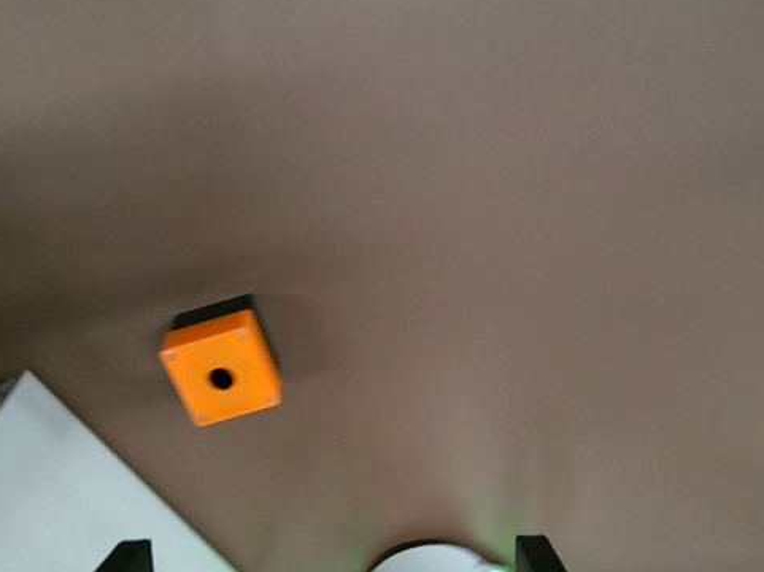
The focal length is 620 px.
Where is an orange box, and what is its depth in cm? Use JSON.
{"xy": [218, 358], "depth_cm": 48.2}
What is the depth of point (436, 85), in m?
0.465
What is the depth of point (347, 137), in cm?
47.6
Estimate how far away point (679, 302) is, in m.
0.579
